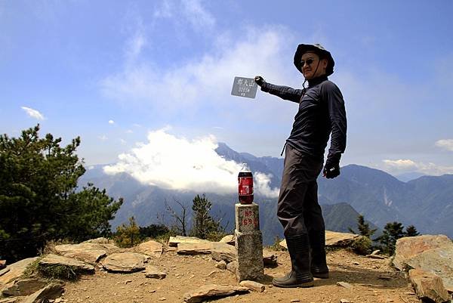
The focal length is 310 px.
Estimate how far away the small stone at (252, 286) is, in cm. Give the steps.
Opposite edges: (240, 282), (265, 289)
Real size ≈ 31.9 cm
Size in pixels = √((265 - 240)² + (289 - 282)²) = 26 px
Depth = focal length × real size / size in pixels = 310 × 31.9 / 26 = 380.3 cm
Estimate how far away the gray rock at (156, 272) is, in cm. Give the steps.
Opposite edges: (144, 271), (166, 273)
Real size ≈ 36.0 cm
Size in pixels = √((166 - 144)² + (273 - 271)²) = 22 px
Depth = focal length × real size / size in pixels = 310 × 36.0 / 22 = 507.3 cm
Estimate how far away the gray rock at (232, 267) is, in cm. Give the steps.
Opposite edges: (234, 260), (234, 273)
Real size ≈ 21.0 cm
Size in pixels = 273 - 260 = 13 px
Depth = focal length × real size / size in pixels = 310 × 21.0 / 13 = 500.8 cm
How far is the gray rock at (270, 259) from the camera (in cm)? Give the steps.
Opposite edges: (270, 251), (270, 267)
Real size ≈ 27.5 cm
Size in pixels = 267 - 251 = 16 px
Depth = focal length × real size / size in pixels = 310 × 27.5 / 16 = 532.8 cm
